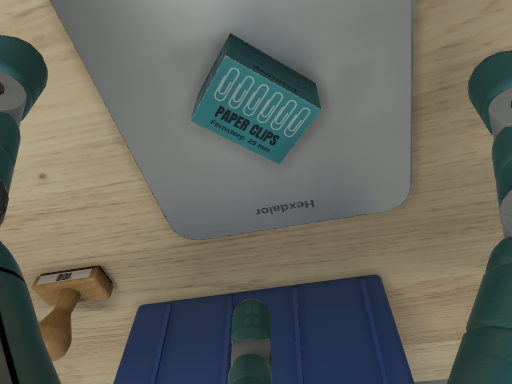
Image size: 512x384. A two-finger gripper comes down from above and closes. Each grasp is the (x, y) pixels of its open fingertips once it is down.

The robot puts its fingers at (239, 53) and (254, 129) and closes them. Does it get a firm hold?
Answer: No

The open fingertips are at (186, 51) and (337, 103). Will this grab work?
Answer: Yes

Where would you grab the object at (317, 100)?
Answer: [[178, 52], [324, 130]]

